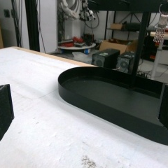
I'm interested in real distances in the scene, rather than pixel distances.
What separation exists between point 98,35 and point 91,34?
0.429 feet

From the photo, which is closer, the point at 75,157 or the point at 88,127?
the point at 75,157

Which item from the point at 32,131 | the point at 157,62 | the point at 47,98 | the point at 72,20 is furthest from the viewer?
the point at 72,20

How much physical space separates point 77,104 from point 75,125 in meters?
0.05

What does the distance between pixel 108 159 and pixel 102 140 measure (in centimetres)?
3.2

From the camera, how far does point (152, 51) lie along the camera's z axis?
7.395 feet

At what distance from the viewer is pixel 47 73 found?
1.431 ft

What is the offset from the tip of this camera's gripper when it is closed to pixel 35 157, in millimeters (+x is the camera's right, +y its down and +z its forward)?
(-61, 90, 81)

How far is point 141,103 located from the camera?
32.3cm

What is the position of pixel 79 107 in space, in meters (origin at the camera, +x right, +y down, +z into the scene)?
(-0.009, 0.045, 0.295)

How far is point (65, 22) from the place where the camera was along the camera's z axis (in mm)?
2815

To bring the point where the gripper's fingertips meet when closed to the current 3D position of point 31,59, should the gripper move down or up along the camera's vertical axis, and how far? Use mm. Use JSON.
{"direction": "up", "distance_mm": 100}

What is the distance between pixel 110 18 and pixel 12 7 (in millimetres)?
1934

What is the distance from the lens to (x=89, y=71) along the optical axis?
1.365 feet

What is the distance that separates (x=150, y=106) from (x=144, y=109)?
0.063 ft

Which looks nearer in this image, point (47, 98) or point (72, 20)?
point (47, 98)

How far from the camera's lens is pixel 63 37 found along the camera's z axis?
114.54 inches

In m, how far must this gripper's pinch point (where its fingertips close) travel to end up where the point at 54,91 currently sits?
0.24

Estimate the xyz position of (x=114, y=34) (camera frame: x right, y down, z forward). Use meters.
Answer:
(0.578, -0.965, 3.002)

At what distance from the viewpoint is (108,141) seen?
22.9 centimetres

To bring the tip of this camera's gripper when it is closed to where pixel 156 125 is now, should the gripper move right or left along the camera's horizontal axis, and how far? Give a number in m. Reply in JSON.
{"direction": "right", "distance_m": 0.103}

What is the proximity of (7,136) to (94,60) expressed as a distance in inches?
61.80

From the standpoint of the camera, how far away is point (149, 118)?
0.28 metres

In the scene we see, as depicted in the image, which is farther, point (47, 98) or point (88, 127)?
point (47, 98)

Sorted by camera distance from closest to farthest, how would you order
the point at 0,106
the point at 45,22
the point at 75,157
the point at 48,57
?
the point at 0,106
the point at 75,157
the point at 48,57
the point at 45,22

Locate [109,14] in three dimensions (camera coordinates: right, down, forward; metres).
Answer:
(0.485, -1.345, 2.991)

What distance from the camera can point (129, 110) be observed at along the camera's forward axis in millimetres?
299
